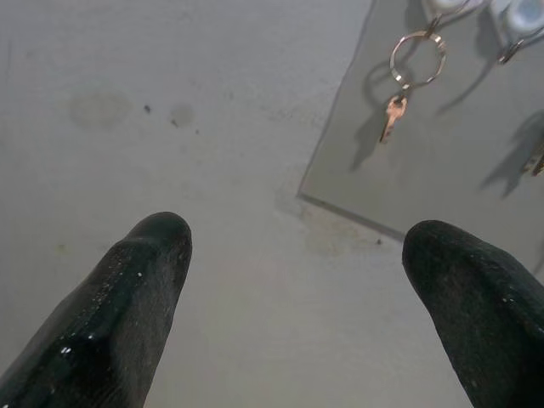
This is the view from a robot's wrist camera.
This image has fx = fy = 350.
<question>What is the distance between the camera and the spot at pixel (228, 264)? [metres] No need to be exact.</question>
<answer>0.39m</answer>
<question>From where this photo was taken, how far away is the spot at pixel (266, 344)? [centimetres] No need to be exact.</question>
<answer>41cm</answer>
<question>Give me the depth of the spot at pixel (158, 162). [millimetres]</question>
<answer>373mm</answer>
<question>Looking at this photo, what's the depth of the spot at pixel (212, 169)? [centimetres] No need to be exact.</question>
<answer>36cm</answer>
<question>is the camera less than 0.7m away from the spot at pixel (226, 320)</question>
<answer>Yep</answer>
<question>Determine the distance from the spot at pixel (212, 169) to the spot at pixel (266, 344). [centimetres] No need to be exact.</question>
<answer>22cm</answer>
